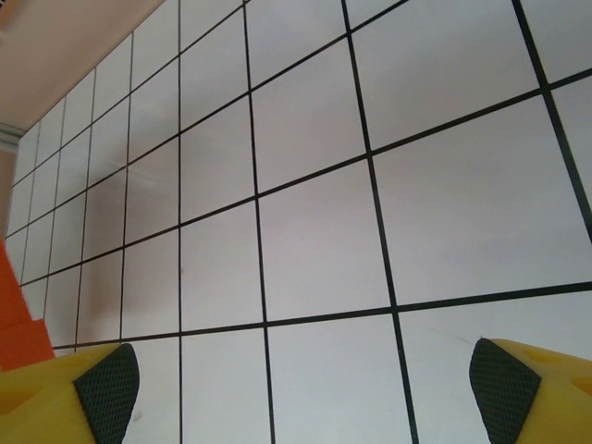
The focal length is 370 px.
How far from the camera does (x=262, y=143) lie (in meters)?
0.302

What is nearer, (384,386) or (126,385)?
(126,385)

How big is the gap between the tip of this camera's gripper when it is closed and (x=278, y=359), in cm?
17.3

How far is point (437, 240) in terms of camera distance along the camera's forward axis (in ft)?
0.673

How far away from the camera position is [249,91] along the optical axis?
0.325 m

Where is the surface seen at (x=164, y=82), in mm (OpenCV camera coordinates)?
(-150, -163, 413)

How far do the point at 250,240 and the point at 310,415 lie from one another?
5.24 inches

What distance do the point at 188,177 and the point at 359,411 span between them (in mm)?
254

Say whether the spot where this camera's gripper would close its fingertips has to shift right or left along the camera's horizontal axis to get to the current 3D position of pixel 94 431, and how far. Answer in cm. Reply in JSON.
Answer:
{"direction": "left", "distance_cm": 4.4}

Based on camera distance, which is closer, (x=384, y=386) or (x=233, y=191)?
(x=384, y=386)

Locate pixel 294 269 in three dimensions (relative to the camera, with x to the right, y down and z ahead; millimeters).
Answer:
(-1, 31, 260)

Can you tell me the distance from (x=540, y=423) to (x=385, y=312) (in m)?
0.149

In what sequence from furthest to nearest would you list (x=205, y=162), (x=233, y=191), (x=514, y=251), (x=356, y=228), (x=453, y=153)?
(x=205, y=162)
(x=233, y=191)
(x=356, y=228)
(x=453, y=153)
(x=514, y=251)

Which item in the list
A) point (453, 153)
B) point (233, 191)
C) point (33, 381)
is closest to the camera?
point (33, 381)

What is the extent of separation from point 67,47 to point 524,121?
0.626 meters

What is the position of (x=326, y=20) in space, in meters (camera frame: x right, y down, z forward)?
(0.024, -0.161, 0.284)

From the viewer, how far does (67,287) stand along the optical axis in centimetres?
47.2

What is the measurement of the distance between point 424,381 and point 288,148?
0.185m

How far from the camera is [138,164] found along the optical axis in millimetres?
418

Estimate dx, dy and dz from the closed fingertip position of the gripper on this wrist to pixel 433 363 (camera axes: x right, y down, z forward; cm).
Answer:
(7.2, 3.9, 10.2)

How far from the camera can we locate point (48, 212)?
55.7 centimetres

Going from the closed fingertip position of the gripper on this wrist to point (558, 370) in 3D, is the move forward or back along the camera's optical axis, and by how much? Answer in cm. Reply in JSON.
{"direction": "back", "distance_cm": 2.2}

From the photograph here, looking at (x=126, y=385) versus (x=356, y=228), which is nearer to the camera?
(x=126, y=385)

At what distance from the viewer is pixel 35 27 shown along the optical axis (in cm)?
51.2

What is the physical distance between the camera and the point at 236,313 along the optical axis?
28.7 centimetres

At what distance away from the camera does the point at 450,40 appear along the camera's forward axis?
0.221 metres

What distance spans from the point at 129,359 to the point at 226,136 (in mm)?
268
